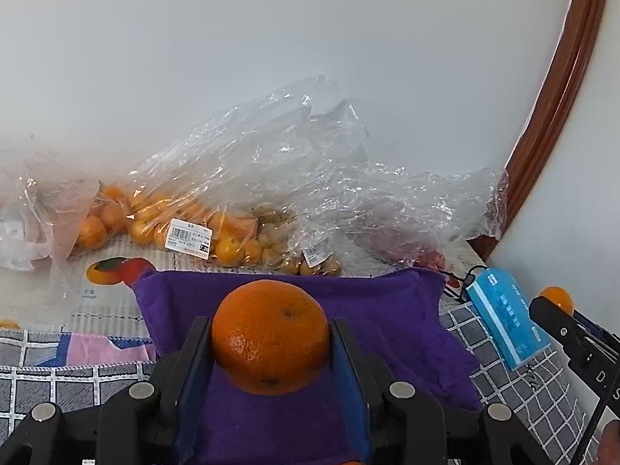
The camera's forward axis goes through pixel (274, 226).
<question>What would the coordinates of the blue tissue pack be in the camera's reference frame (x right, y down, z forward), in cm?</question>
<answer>(33.8, 8.3, 41.4)</answer>
